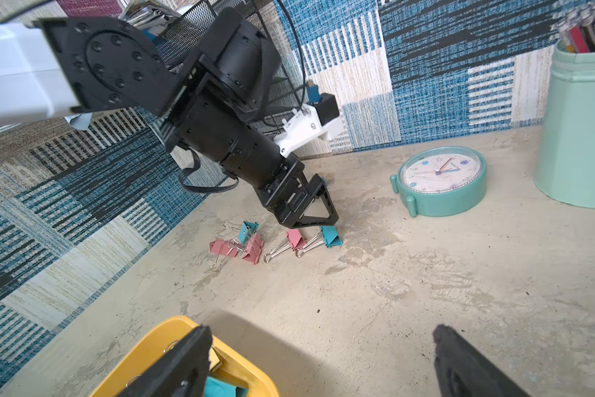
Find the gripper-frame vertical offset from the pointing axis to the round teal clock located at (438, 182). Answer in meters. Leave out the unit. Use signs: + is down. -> 0.038
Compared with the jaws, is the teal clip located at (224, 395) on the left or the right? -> left
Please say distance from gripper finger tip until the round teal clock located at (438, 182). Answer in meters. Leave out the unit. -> 0.323
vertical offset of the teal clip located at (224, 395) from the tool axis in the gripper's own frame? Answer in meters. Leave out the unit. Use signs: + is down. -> 0.198
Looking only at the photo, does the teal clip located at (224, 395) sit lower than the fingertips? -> yes
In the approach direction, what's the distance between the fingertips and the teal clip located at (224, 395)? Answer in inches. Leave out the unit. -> 3.2
